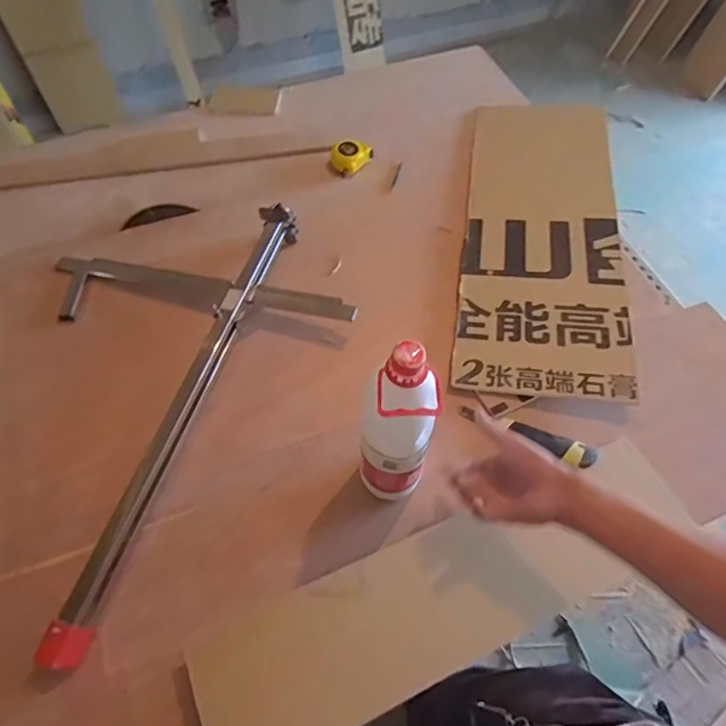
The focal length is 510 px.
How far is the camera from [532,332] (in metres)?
0.824

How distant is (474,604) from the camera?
65.1 cm

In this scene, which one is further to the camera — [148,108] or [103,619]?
[148,108]

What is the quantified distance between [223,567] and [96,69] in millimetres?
2038

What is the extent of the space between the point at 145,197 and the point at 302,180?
320 mm

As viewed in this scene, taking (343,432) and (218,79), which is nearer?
(343,432)

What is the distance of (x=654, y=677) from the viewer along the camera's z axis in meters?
1.209

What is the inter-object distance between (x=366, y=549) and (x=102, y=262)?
0.665m

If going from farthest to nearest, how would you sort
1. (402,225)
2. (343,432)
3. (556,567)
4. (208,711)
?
(556,567)
(402,225)
(343,432)
(208,711)

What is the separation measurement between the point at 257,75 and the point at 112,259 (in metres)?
1.624

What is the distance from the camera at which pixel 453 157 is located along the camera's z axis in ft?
3.452

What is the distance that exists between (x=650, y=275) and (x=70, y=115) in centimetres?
216.2

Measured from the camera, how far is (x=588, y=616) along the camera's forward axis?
1286 mm

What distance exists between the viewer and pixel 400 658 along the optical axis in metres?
0.610

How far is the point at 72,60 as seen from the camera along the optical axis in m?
1.904

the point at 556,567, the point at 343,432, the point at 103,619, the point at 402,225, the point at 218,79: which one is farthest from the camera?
the point at 218,79

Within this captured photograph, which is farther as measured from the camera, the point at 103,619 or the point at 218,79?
the point at 218,79

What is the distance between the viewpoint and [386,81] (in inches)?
45.04

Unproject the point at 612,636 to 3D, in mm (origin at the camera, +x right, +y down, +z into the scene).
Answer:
(612, 671, 1260)

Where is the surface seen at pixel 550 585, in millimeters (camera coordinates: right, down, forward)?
(484, 577, 1328)

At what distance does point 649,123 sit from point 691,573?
7.475 ft

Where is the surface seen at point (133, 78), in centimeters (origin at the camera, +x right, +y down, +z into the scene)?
(-88.5, -109.5, 197.6)

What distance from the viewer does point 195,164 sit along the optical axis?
1.071 m
